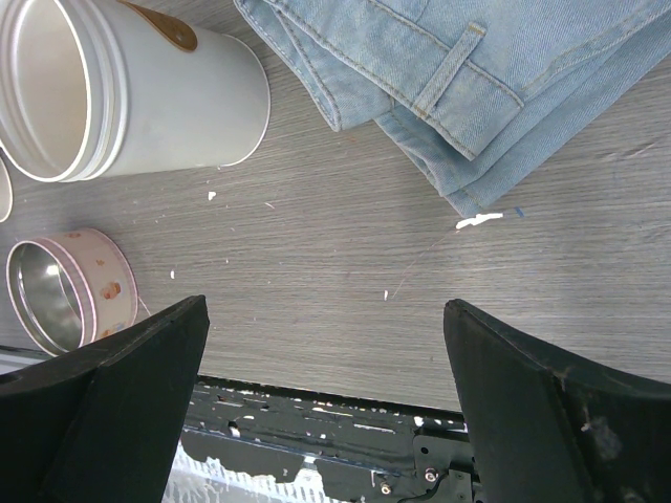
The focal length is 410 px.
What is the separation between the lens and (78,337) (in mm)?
486

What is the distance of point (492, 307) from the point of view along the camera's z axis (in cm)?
28.9

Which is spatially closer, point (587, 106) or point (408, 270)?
point (587, 106)

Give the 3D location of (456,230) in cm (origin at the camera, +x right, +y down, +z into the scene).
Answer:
(8.8, -1.8, 28.7)

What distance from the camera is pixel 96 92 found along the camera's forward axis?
0.204 metres

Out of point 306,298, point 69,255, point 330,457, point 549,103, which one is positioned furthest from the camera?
point 69,255

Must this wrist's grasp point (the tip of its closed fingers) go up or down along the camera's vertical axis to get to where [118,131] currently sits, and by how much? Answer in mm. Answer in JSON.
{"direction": "up", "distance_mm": 86}

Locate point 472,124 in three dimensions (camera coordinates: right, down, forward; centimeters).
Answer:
(8.1, -7.6, 23.5)

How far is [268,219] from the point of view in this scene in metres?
0.357

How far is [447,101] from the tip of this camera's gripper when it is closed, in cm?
16.3

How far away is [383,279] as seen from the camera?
1.055 ft

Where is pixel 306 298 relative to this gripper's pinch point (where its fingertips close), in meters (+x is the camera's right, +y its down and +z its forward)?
(-0.018, 0.019, 0.210)

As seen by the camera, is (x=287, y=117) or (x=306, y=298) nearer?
(x=287, y=117)

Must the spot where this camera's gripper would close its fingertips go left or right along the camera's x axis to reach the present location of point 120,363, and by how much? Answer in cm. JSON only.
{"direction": "left", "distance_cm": 4.3}

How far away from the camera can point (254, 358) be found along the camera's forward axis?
1.337 ft

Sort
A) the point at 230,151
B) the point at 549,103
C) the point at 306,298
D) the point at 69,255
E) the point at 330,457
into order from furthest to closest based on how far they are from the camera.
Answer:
the point at 69,255 > the point at 330,457 > the point at 306,298 > the point at 230,151 > the point at 549,103

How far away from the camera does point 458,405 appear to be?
319mm

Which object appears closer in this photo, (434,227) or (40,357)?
(434,227)

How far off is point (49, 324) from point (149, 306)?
0.134 metres

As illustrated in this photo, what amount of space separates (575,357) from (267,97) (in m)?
0.297

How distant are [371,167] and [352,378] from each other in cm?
18.2

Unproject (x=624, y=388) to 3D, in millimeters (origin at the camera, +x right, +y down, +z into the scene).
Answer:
(48, 21, 66)

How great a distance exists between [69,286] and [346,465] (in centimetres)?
40.0

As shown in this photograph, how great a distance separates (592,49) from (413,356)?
0.754 ft

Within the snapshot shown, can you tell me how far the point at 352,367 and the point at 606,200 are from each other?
0.737ft

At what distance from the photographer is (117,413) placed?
0.088 m

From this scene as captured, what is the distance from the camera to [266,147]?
0.340 m
